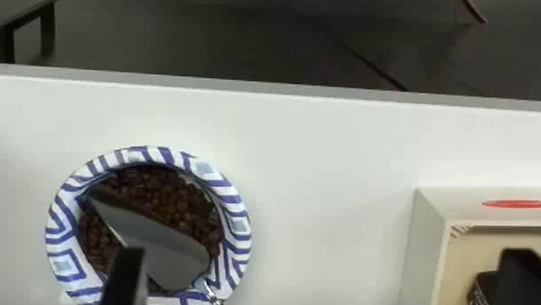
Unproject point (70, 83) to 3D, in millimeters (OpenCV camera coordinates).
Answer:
(-146, -50, 463)

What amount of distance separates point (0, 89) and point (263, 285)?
0.256 meters

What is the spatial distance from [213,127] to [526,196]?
24.0cm

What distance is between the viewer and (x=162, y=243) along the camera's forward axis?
486 millimetres

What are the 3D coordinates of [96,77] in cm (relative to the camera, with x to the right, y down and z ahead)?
(-13.0, -5.6, 47.7)

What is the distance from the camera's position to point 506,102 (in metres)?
0.516

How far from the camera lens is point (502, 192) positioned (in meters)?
0.514

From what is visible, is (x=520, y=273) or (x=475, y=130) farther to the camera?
(x=475, y=130)

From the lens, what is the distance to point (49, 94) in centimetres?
46.4

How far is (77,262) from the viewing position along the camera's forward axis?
481 millimetres

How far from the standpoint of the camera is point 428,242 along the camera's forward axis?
0.490 m

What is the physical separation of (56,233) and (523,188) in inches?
14.14

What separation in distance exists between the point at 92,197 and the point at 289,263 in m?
0.168

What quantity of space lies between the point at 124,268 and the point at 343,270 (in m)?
0.411

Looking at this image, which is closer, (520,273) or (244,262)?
(520,273)

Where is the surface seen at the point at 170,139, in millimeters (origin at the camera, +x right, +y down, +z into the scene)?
(-76, -10, 484)

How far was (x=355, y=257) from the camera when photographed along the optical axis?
52.9 centimetres

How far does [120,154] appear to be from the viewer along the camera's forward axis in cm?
46.8

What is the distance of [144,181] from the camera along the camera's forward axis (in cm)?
48.3

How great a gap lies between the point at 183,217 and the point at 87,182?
0.253 feet
